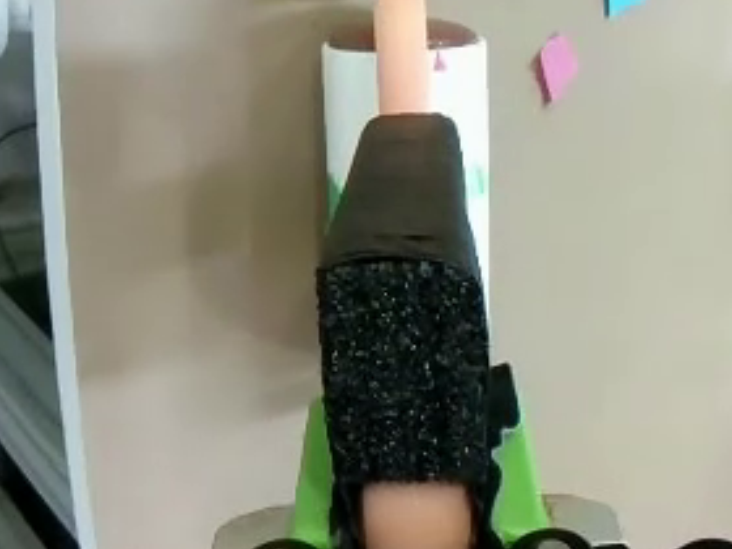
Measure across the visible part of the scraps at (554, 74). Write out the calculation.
Real size ~ 2.4 cm
Opposite edges: (554, 37), (554, 103)
Apparent size = 103 - 37 = 66 px
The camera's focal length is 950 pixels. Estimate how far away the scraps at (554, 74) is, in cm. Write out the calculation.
Distance = focal length * real size / apparent size = 950 * 2.4 / 66 = 34.5 cm
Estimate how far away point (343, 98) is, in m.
0.26
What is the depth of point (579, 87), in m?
0.35
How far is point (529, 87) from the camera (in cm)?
33.1
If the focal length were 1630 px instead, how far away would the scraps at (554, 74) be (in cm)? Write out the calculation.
Distance = focal length * real size / apparent size = 1630 * 2.4 / 66 = 59.3 cm
